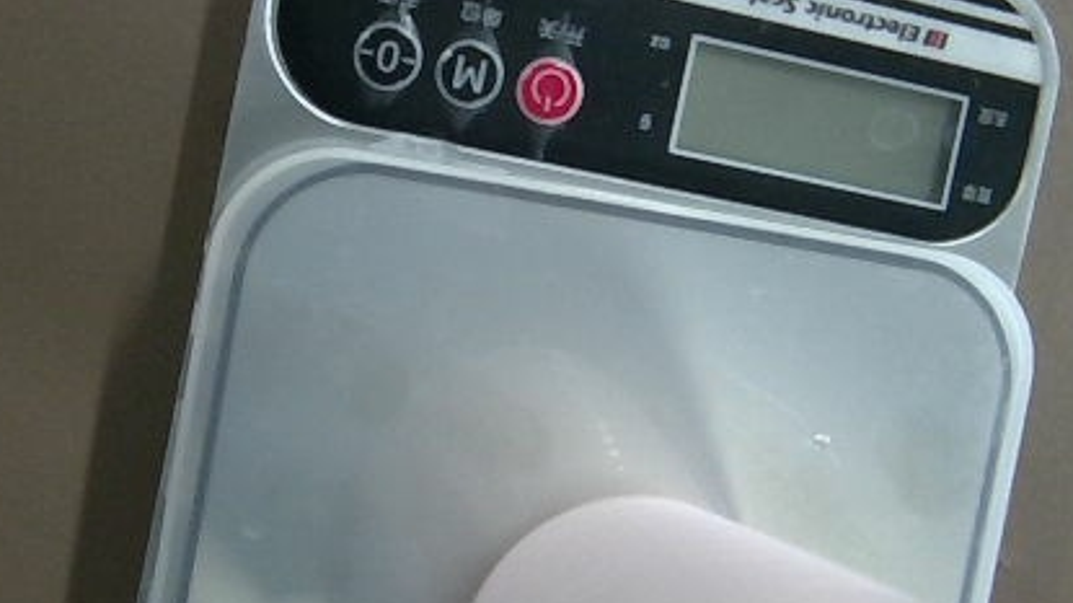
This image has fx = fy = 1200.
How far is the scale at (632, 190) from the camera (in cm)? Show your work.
Real size ≈ 14.4 cm
Edge pixels: (195, 315), (1010, 473)
Apparent size = √((1010 - 195)² + (473 - 315)²) = 830 px
Depth = focal length × real size / apparent size = 1200 × 14.4 / 830 = 20.8 cm
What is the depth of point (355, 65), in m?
0.205
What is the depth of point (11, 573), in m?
0.222
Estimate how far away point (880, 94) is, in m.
0.218
